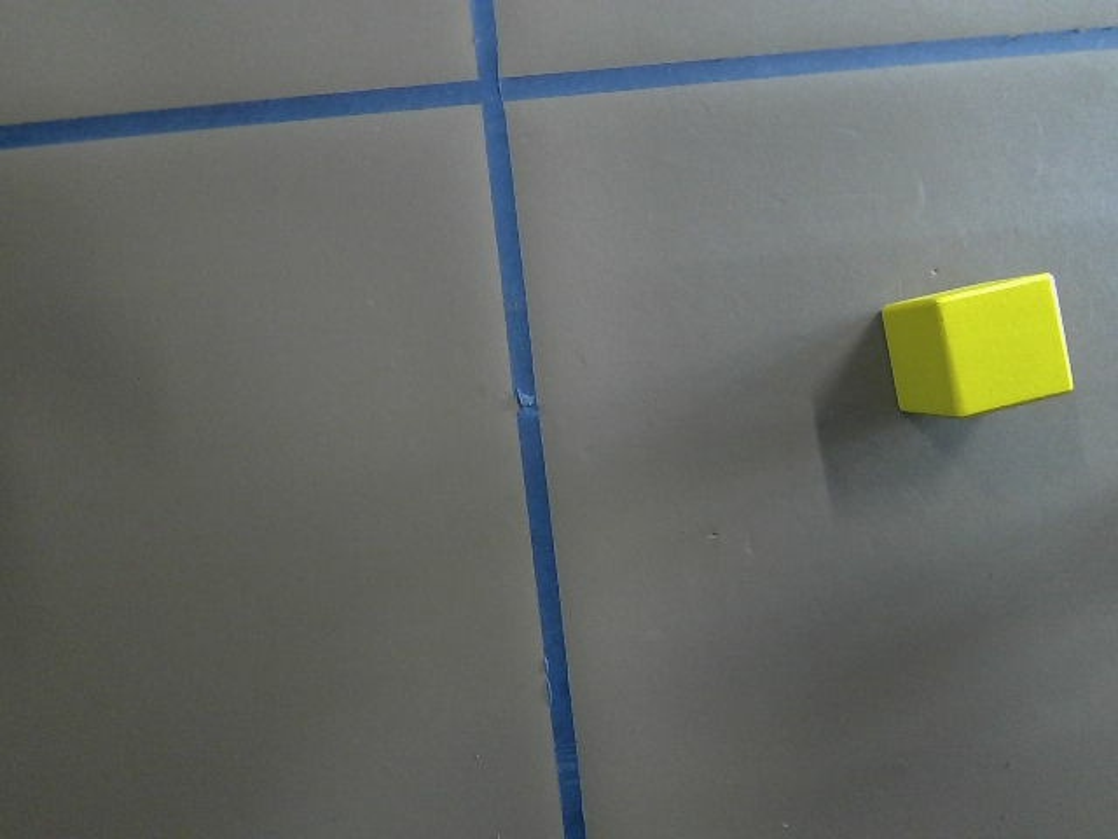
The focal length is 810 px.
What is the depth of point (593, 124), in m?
0.352
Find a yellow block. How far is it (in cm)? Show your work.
Position in the image: (980, 348)
Endpoints: (966, 288), (989, 410)
Span in pixels = sqrt((989 - 966)^2 + (410 - 288)^2) = 124 px
Actual span ≈ 4.9 cm
Distance from the camera = focal length * actual span / span in pixels = 810 * 4.9 / 124 = 32.0 cm
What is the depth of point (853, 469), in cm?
36.9
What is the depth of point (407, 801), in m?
0.361
